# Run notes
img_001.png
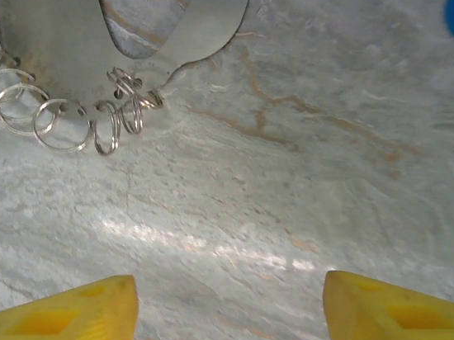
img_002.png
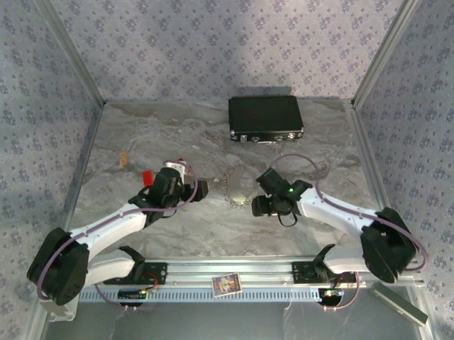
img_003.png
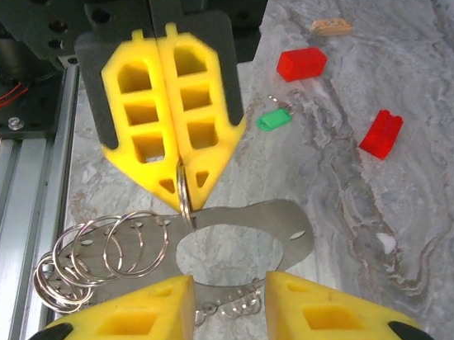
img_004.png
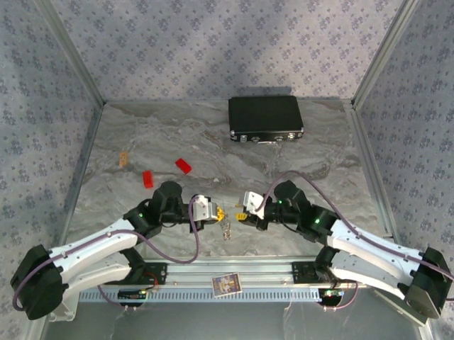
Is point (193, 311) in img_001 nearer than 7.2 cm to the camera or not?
no
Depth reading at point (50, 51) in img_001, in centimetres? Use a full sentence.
The estimated depth of point (50, 51) in img_001 from the camera is 13.9 cm.
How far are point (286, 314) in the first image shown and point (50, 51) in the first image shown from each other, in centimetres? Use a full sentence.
distance from point (286, 314) in the first image shown to point (50, 51) in the first image shown is roughly 15.4 cm
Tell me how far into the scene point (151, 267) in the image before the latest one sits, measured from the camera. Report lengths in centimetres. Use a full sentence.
As far as I can tell, point (151, 267) in the image before the latest one is 12.3 cm from the camera.
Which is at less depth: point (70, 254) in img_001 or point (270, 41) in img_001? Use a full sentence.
Depth-wise, of point (70, 254) in img_001 and point (270, 41) in img_001, the nearer is point (270, 41) in img_001.
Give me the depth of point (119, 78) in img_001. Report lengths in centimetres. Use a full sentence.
In camera coordinates, point (119, 78) in img_001 has a depth of 13.5 cm.
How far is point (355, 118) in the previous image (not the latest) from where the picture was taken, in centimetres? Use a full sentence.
The camera depth at point (355, 118) in the previous image (not the latest) is 41.6 cm.
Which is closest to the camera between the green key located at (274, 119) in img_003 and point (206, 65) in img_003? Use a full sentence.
Looking at the green key located at (274, 119) in img_003 and point (206, 65) in img_003, what sits nearer the lens is point (206, 65) in img_003.
